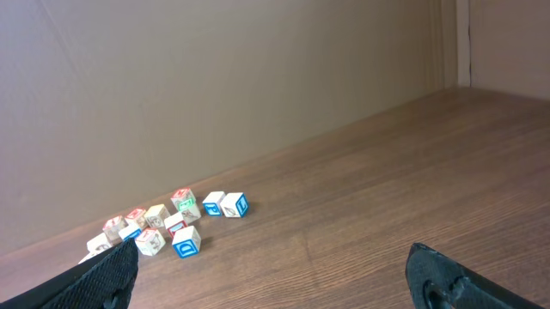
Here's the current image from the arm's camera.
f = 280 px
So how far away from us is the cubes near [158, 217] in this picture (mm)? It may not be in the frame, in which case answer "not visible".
501

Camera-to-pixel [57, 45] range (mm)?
501

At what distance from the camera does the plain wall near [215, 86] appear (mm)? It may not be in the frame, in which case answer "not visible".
574

